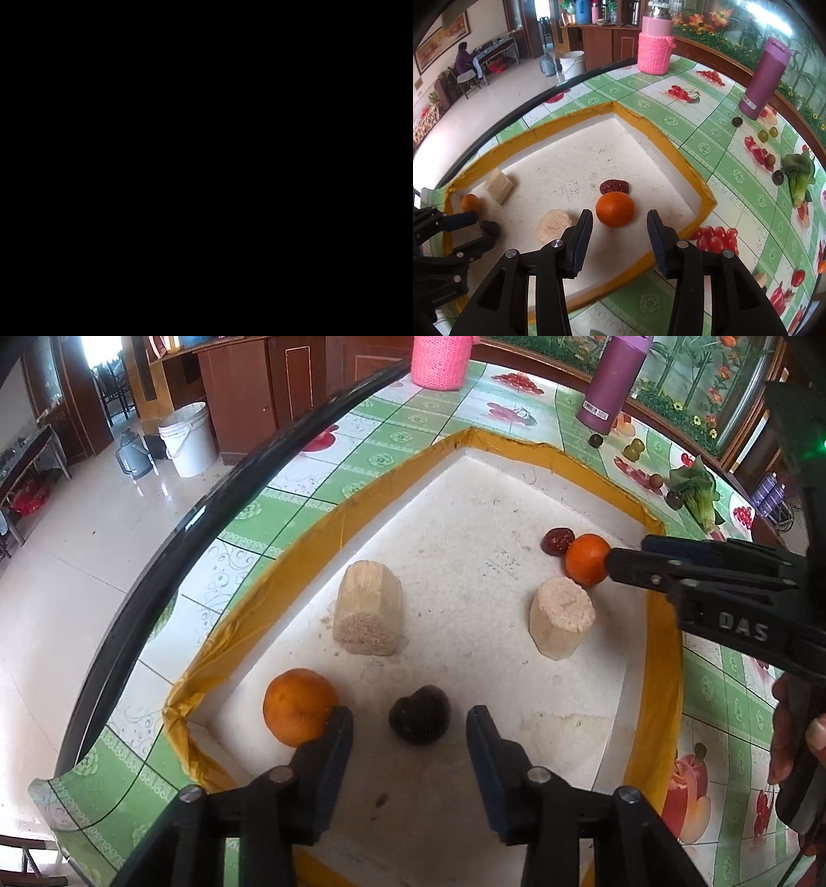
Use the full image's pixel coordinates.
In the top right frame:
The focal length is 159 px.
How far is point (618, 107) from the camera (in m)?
0.202
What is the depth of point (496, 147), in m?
0.155
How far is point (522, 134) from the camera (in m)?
0.168
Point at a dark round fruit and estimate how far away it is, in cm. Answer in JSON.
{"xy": [490, 228], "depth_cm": 12.7}
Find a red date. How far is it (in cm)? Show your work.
Position in the image: (614, 186)
Edge pixels: (599, 187), (628, 186)
Apparent size = sqrt((628 - 599)^2 + (187 - 186)^2) = 29 px
True size: about 3.1 cm
Depth = focal length * true size / apparent size = 159 * 3.1 / 29 = 17.0 cm
